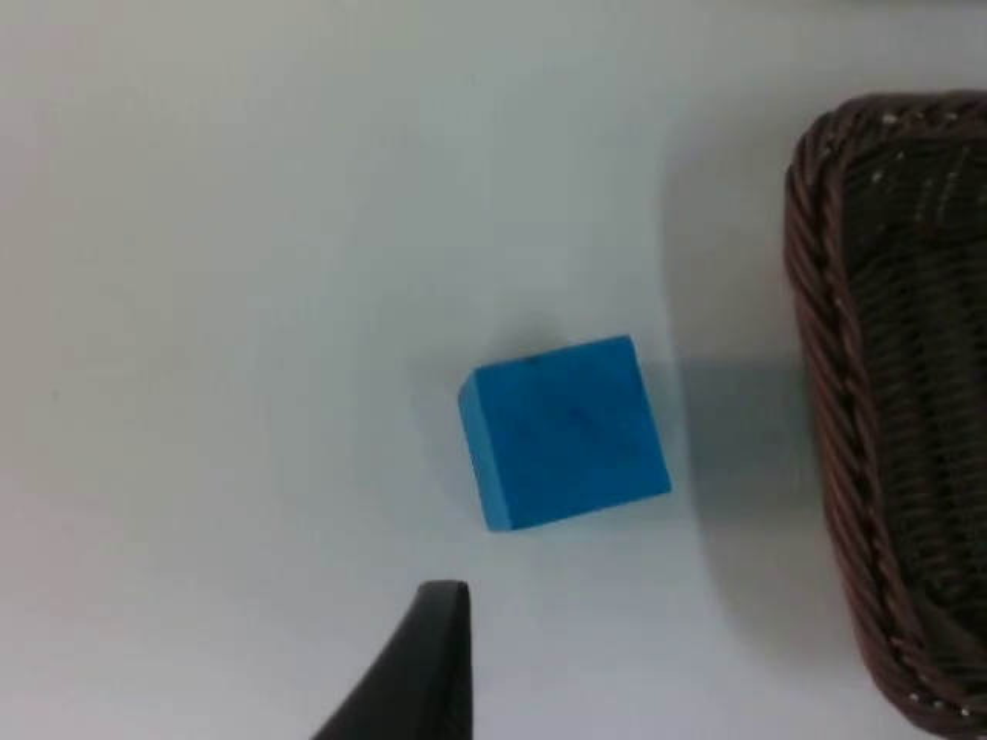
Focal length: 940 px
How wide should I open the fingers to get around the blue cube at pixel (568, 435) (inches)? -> 2.4 inches
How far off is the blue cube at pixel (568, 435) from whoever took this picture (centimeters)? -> 27.3 centimeters
